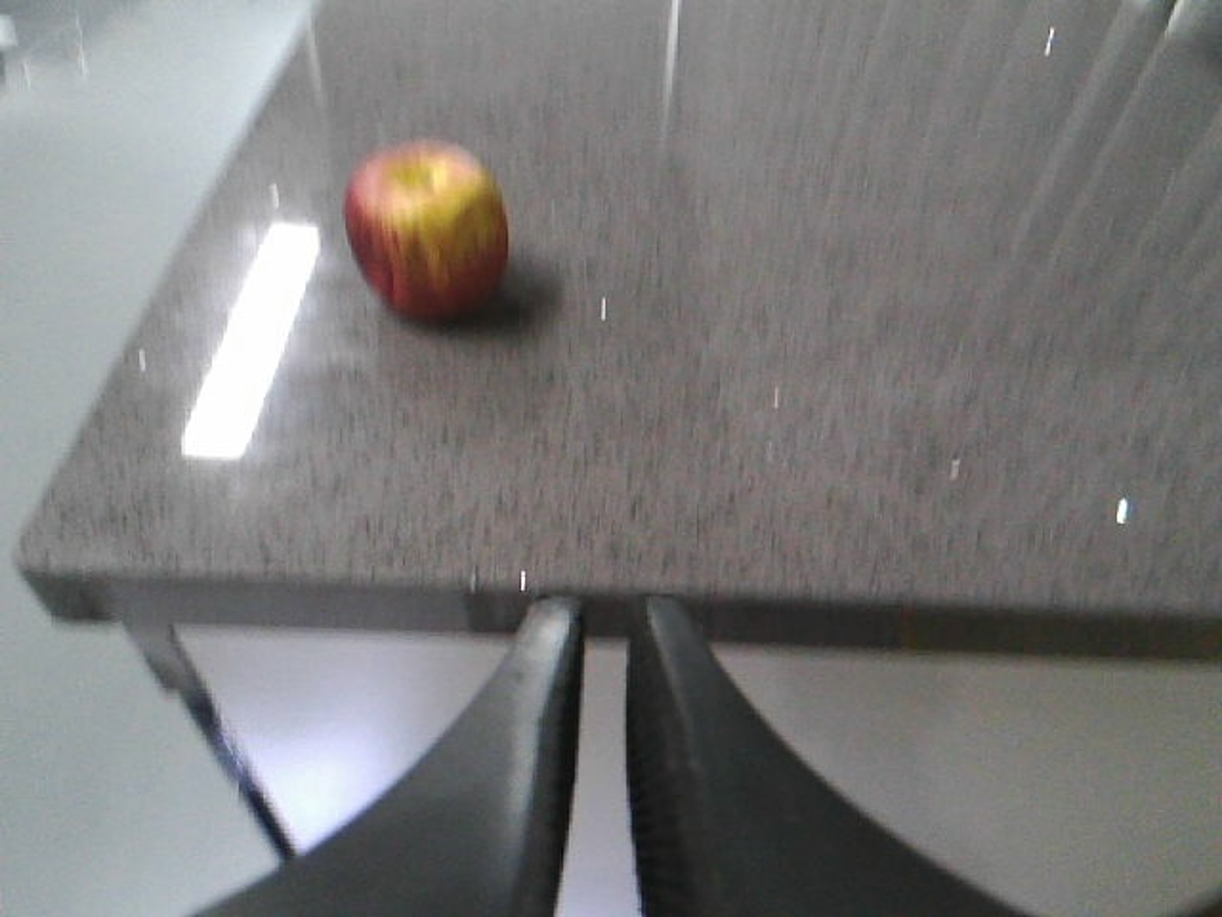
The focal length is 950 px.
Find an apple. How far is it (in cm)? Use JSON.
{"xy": [426, 224], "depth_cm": 40.6}
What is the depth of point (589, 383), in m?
0.41
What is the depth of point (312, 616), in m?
0.36
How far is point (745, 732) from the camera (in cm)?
8.6
